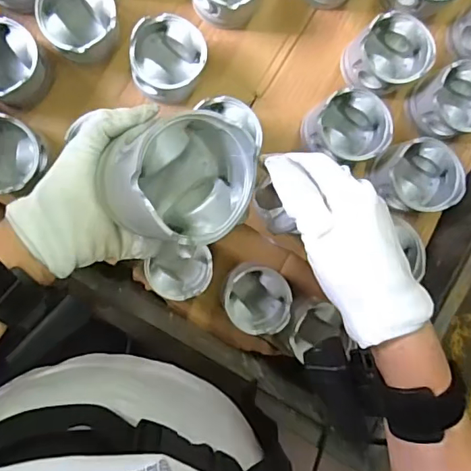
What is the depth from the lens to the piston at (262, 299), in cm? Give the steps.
Opposite edges: (257, 265), (257, 336)
Physical size across the line of sight ≈ 10.1 cm
Size in the image = 336 − 265 = 71 px
Focal length ≈ 490 px
Depth = focal length × physical size ÷ size in the image = 490 × 10.1 ÷ 71 = 69.7 cm
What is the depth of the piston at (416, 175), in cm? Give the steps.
Opposite edges: (366, 177), (466, 177)
Physical size across the line of sight ≈ 12.9 cm
Size in the image = 466 − 366 = 100 px
Depth = focal length × physical size ÷ size in the image = 490 × 12.9 ÷ 100 = 63.2 cm
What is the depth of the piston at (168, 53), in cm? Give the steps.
Opposite edges: (168, 13), (168, 104)
Physical size across the line of sight ≈ 11.6 cm
Size in the image = 104 − 13 = 91 px
Depth = focal length × physical size ÷ size in the image = 490 × 11.6 ÷ 91 = 62.5 cm
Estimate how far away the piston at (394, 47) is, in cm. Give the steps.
Opposite edges: (341, 57), (436, 56)
Physical size across the line of sight ≈ 12.6 cm
Size in the image = √((436 − 341)² + (57 − 56)²) = 95 px
Depth = focal length × physical size ÷ size in the image = 490 × 12.6 ÷ 95 = 65.0 cm
